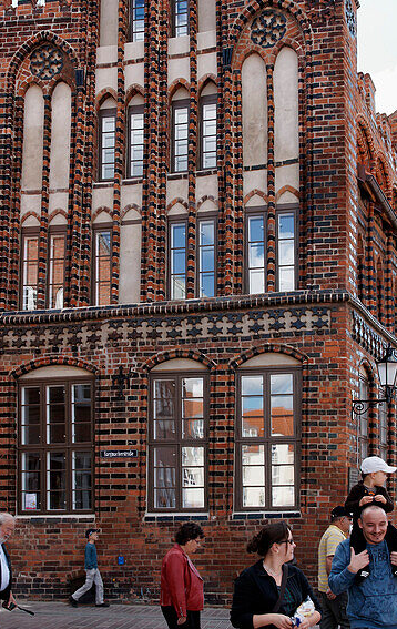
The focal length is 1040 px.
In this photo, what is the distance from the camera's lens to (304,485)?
54.8ft

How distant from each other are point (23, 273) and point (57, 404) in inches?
98.5

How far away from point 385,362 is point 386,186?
682 cm

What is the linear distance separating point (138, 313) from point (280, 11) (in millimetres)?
5835

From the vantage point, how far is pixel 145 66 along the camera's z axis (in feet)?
61.5

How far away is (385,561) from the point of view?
692 centimetres

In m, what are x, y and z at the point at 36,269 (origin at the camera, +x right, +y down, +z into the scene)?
(-2.97, -0.83, 19.02)

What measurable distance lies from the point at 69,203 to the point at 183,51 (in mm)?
3434

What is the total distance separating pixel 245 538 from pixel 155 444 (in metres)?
2.22

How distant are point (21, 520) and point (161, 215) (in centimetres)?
586

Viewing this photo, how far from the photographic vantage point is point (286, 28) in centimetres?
1808

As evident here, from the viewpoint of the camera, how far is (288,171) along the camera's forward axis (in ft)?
58.3

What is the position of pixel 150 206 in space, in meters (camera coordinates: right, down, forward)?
(-0.84, -1.88, 18.20)

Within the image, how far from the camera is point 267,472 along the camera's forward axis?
56.0 feet

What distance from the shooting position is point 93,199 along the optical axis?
18867 millimetres

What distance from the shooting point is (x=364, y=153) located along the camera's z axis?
64.7ft

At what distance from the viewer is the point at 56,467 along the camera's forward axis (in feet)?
60.2

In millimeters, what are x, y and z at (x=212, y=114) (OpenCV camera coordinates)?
(247, -3563, 18550)
